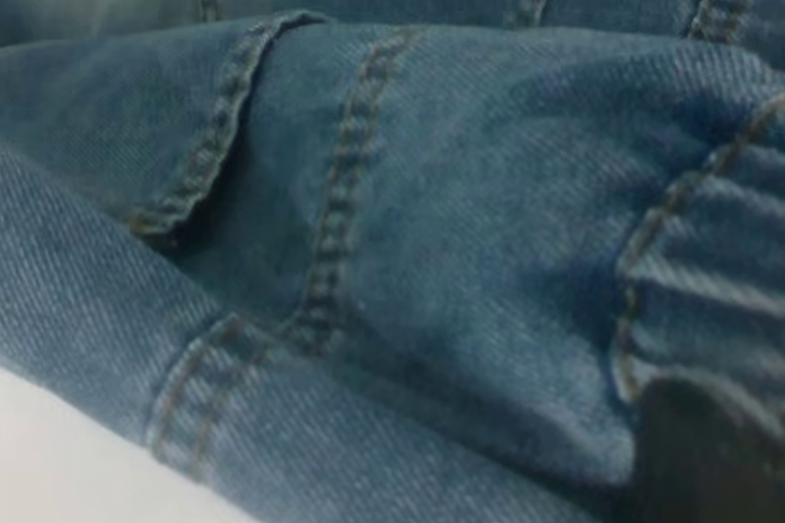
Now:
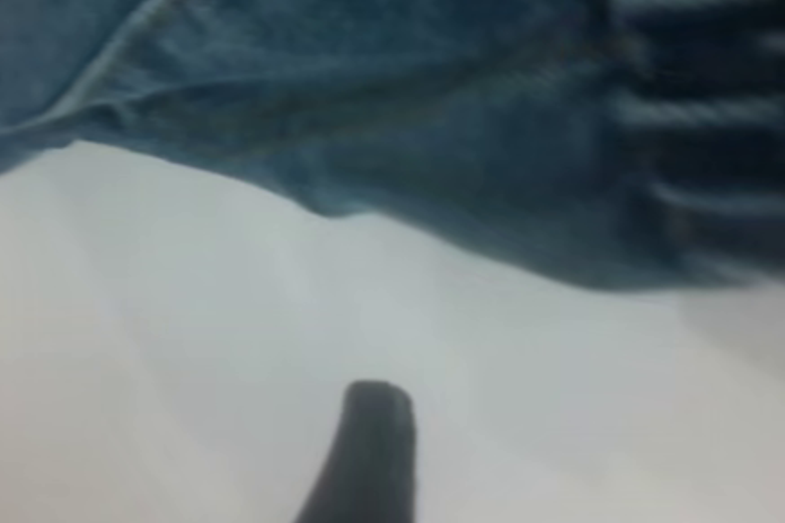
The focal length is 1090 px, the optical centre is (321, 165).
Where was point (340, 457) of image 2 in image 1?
on the gripper
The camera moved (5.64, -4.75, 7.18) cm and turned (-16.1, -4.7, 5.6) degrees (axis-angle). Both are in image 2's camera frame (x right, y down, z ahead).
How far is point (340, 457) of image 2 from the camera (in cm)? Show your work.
Same point in image 1: it moves with the camera, so can't triangulate
Estimated depth ≈ 10.5 cm
